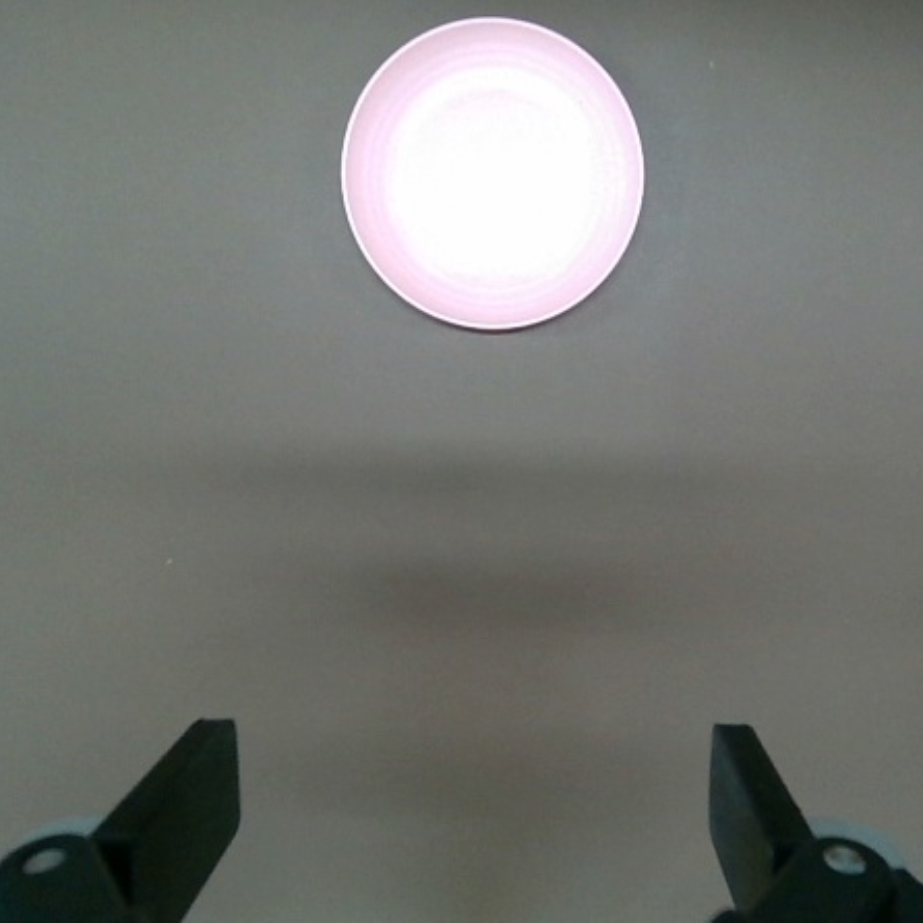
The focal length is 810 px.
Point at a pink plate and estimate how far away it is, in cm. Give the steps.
Location: (491, 152)
Endpoints: (492, 19), (492, 328)
Size in pixels = 328 - 19 = 309 px
True size ≈ 19.9 cm
Depth = focal length * true size / size in pixels = 810 * 19.9 / 309 = 52.2 cm
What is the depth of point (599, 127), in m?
0.533
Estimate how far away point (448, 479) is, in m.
0.574
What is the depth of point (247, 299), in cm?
55.3
